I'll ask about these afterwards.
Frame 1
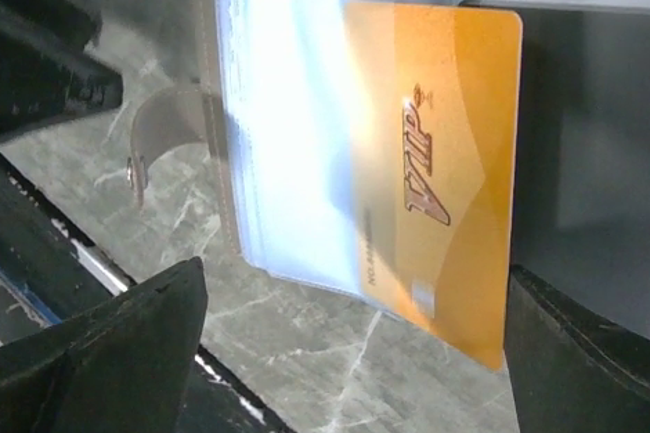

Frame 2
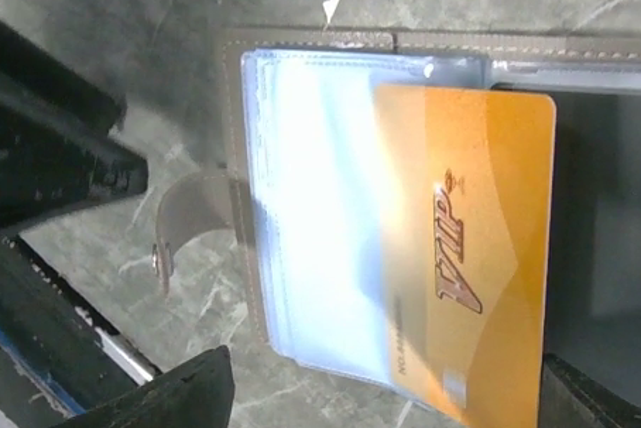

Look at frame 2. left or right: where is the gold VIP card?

Right

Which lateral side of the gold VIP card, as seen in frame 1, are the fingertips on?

Left

